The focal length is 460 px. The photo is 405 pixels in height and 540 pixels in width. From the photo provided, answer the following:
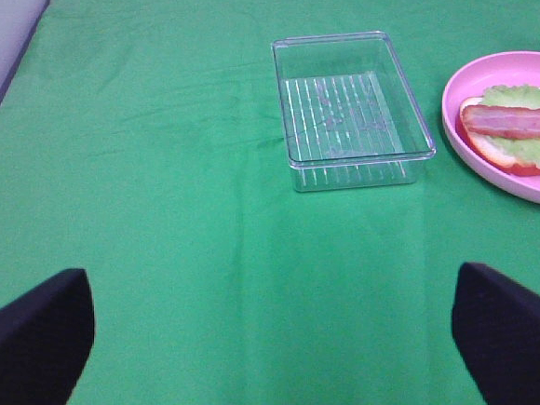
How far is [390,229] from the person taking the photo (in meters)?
0.42

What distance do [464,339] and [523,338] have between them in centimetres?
2.5

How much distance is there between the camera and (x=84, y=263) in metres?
0.41

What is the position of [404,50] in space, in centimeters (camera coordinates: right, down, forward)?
(17.0, -19.2, 57.2)

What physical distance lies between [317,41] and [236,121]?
0.13 m

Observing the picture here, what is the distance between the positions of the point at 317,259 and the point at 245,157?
0.14 meters

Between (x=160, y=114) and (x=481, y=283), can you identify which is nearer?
(x=481, y=283)

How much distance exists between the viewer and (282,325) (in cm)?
37.0

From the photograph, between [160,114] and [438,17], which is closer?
[160,114]

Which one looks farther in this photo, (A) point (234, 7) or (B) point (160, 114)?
(A) point (234, 7)

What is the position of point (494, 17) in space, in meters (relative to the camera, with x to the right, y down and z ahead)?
(0.302, -0.249, 0.610)

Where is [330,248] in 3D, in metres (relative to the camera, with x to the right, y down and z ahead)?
(0.054, 0.040, 0.409)

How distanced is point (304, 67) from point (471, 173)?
221 millimetres

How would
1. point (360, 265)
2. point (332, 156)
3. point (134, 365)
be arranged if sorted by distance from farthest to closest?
point (332, 156)
point (360, 265)
point (134, 365)

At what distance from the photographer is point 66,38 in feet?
1.99

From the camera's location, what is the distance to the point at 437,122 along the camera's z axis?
0.50m

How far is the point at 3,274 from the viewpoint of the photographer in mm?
403

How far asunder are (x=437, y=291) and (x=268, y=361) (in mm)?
148

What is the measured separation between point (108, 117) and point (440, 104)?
374 millimetres

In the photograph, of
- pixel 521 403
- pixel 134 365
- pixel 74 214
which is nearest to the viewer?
pixel 521 403

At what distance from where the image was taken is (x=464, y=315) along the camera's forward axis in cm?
11.7

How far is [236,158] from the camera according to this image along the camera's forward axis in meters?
0.47

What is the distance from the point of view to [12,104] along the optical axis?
1.741 ft
